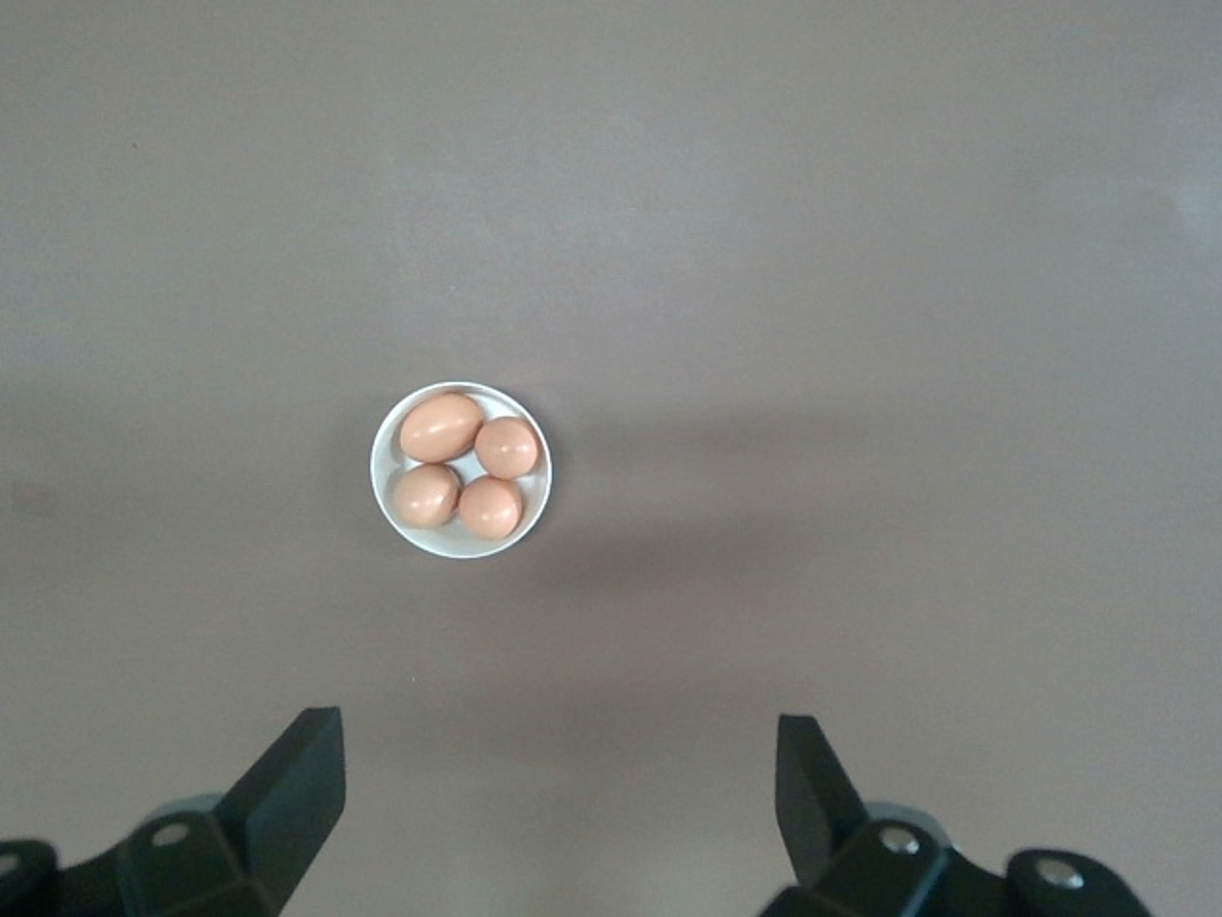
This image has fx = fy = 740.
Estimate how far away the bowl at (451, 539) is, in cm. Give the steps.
Physical size ≈ 12.1 cm
Edges: (371, 470), (550, 470)
Size in pixels = 550 − 371 = 179 px
Distance = focal length × physical size ÷ size in pixels = 740 × 12.1 ÷ 179 = 50.0 cm
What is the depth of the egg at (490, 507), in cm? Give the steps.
Physical size ≈ 4.3 cm
Edges: (458, 501), (520, 514)
Size in pixels = √((520 − 458)² + (514 − 501)²) = 63 px
Distance = focal length × physical size ÷ size in pixels = 740 × 4.3 ÷ 63 = 50.5 cm
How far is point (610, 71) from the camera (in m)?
0.485
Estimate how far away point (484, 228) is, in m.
0.502
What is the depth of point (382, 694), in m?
0.566
